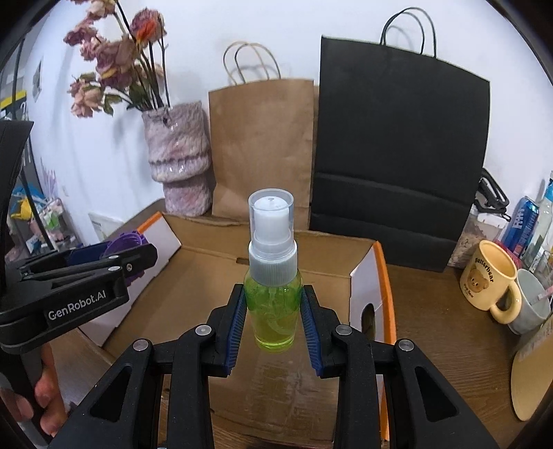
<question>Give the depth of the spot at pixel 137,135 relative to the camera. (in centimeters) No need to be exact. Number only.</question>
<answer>47</answer>
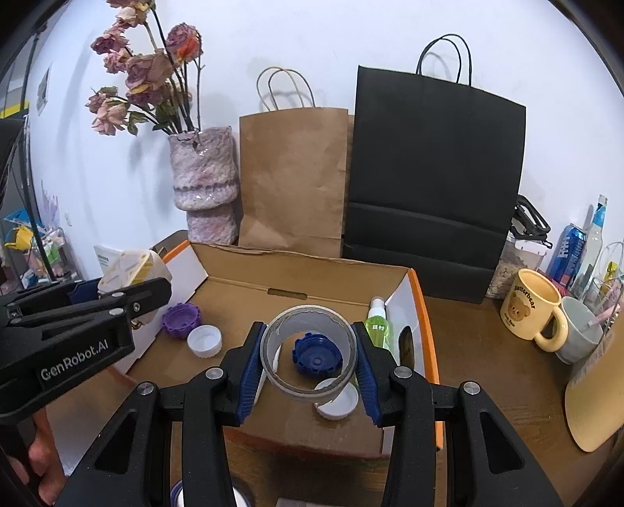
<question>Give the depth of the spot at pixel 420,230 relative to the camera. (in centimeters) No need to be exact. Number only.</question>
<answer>31</answer>
